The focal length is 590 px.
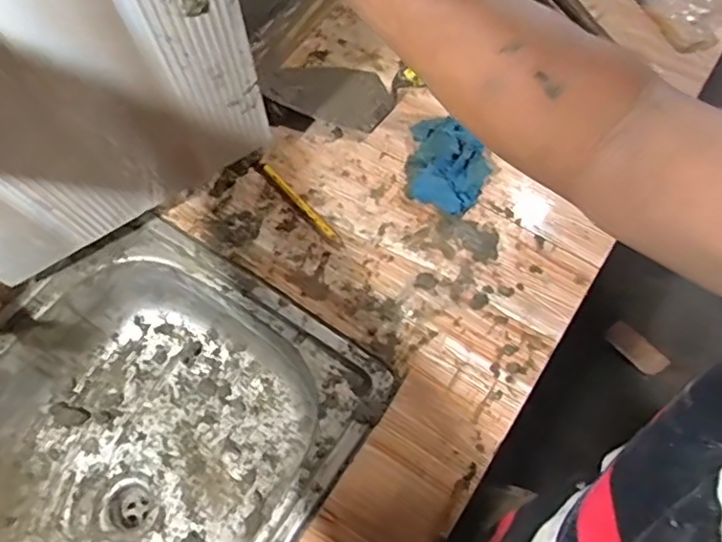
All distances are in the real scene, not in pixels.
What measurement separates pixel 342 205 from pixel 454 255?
0.470ft

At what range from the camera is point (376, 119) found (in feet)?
2.46

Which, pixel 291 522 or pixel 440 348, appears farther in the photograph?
pixel 440 348

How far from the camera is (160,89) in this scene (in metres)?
0.48

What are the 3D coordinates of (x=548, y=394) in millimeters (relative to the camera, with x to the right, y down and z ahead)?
(507, 334, 1602)

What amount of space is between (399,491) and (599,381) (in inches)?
47.59

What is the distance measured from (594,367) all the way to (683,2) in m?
1.00

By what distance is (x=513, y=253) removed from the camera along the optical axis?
67.2 centimetres

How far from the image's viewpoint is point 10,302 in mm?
649

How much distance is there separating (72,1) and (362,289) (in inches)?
15.26

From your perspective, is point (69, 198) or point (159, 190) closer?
point (69, 198)

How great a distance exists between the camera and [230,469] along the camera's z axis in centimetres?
70.0

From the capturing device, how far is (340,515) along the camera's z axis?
21.64 inches

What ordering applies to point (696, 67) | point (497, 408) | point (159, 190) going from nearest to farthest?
point (497, 408) < point (159, 190) < point (696, 67)

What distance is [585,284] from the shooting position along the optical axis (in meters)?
0.66

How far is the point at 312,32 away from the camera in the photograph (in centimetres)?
81.7

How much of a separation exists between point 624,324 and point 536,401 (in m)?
0.31

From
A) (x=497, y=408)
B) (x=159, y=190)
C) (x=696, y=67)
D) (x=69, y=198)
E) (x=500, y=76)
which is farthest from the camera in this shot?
(x=696, y=67)

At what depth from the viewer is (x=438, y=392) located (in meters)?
0.60

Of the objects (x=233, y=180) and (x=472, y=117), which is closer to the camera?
(x=472, y=117)

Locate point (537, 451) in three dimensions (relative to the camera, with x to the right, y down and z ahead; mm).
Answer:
(471, 483, 1584)

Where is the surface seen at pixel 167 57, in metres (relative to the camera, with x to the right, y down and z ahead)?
(-0.147, -0.163, 0.452)

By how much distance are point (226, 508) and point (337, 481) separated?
192 millimetres
